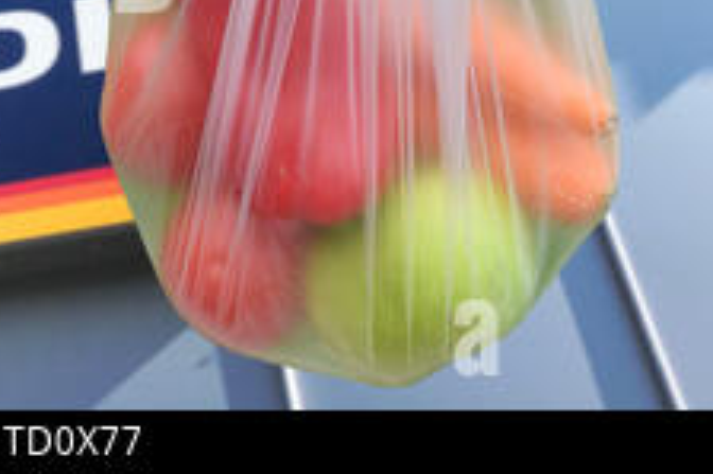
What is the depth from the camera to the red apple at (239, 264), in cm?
77.2
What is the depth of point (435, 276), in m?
0.756
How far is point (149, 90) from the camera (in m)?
0.797
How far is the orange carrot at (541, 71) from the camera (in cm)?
77.2
